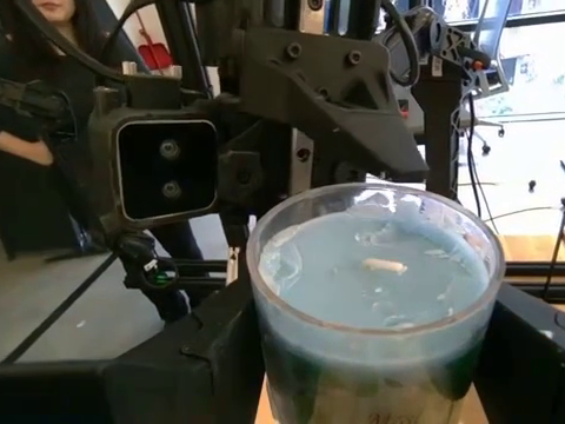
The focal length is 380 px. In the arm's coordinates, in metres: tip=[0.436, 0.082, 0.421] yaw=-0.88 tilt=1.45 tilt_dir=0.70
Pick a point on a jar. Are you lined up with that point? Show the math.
Jar: pixel (377, 283)
Where the gripper would land if lowered vertically: (367, 277)
Offset right in the image ≈ 0.001 m
Offset up in the image ≈ -0.027 m
Image right, in the arm's axes = (cos(yaw), sin(yaw)) = (cos(-0.88), sin(-0.88)) = (0.637, -0.771)
Image up, in the arm's axes = (-sin(yaw), cos(yaw)) = (0.771, 0.637)
Move = offset right × image right + offset up × image up = 0.001 × (0.637, -0.771) + (-0.027) × (0.771, 0.637) = (-0.020, -0.018) m
Target = tip + move = (0.436, 0.082) + (-0.020, -0.018) = (0.416, 0.064) m
Length of the move = √((-0.020)² + (-0.018)²) = 0.027 m
Lined up (within 0.02 m)? 0.027 ≥ 0.02, so no
